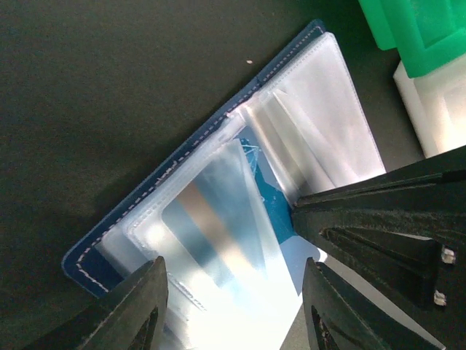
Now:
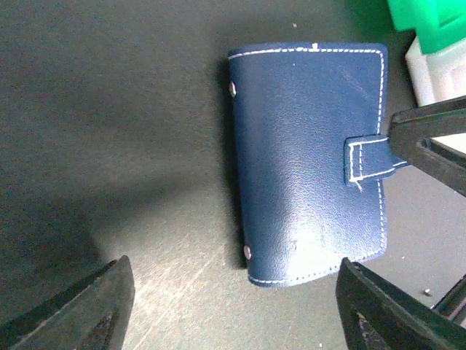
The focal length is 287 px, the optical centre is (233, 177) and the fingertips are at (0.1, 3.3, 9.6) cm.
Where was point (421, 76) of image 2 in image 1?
[412, 101]
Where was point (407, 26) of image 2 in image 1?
[390, 46]
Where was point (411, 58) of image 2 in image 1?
[399, 81]
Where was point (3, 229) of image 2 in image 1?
out of view
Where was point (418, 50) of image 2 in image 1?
[404, 73]
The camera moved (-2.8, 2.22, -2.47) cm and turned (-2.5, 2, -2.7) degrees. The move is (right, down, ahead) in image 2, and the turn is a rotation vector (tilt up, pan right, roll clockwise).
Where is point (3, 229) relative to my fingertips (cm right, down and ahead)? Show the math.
Same point in image 1: out of view, so can't triangulate
Depth: about 8.3 cm
Right of the camera = (x - centre x) * depth / focal length = (3 - 233) * 8.3 / 287 = -6.7 cm
Down from the camera = (y - centre y) * depth / focal length = (229 - 177) * 8.3 / 287 = 1.5 cm
Offset = (right, down, depth) - fingertips = (-6.7, 1.5, 8.3) - (0.1, 3.3, 9.6) = (-6.8, -1.8, -1.3) cm
Would the fingertips close on that exact spot? no
